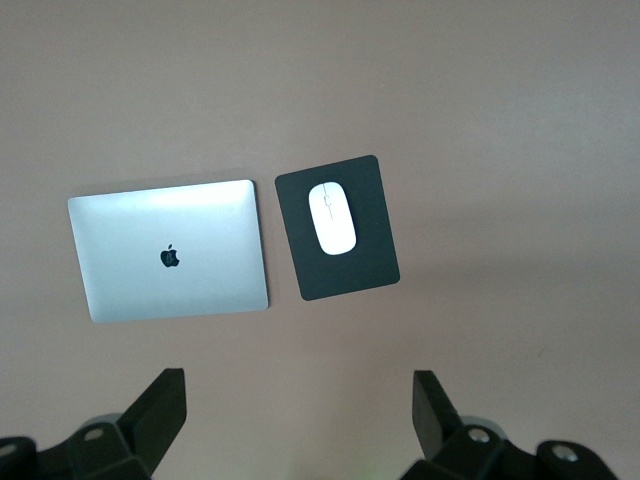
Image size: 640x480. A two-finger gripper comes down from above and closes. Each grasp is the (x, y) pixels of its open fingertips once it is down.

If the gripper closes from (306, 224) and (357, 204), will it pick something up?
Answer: Yes

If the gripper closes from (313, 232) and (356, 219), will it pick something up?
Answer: Yes

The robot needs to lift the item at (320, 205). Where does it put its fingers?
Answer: [[308, 224], [356, 211]]

